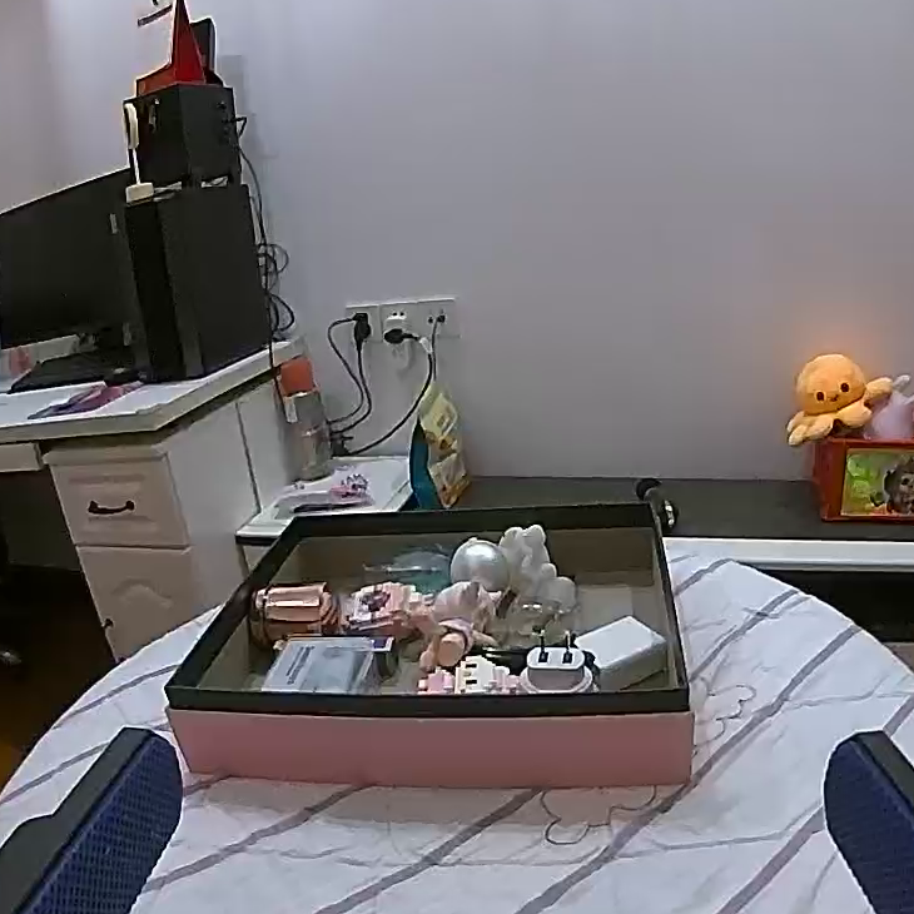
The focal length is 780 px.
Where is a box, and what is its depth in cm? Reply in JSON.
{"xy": [390, 738], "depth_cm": 37.6}
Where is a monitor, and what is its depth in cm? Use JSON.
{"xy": [56, 269], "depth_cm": 155.7}
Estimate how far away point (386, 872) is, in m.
0.33
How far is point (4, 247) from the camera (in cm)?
157.2
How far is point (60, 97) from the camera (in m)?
1.55
